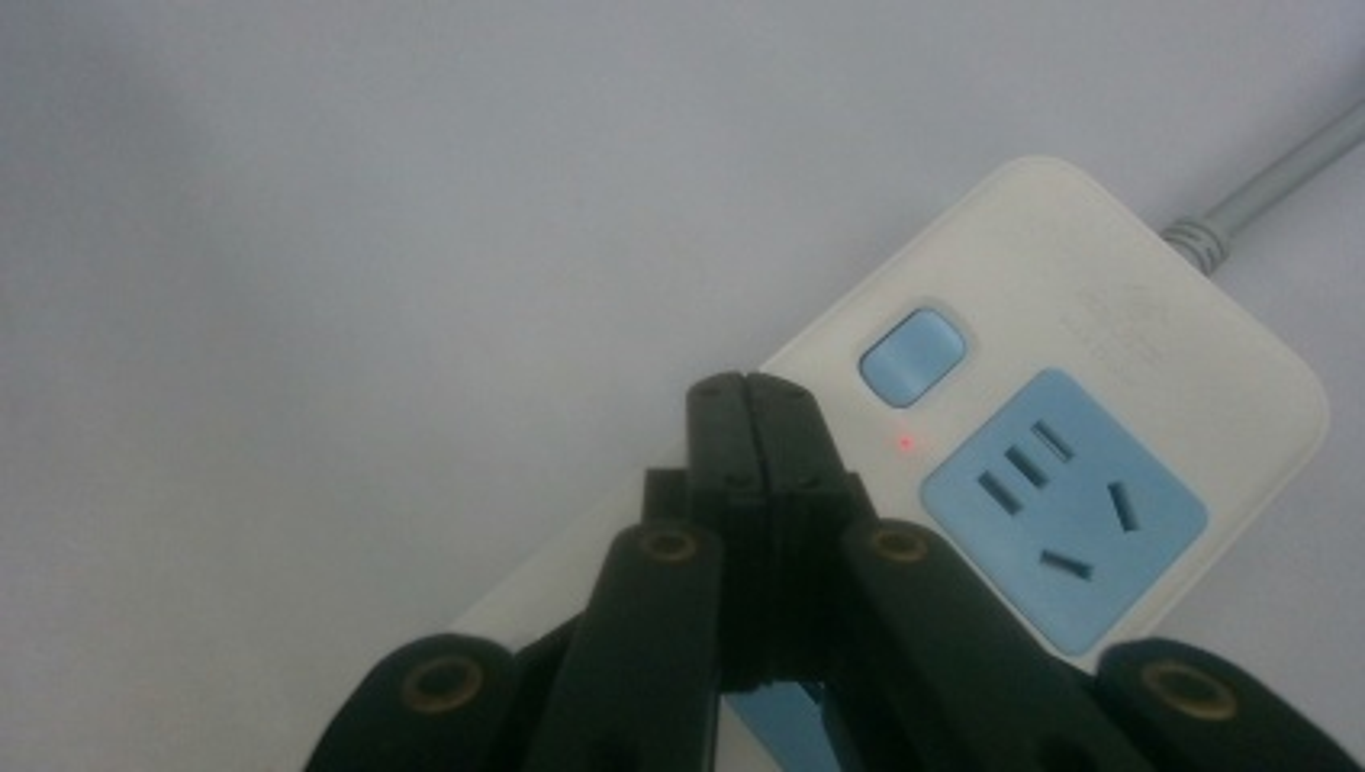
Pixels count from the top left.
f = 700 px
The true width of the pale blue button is 1.1cm.
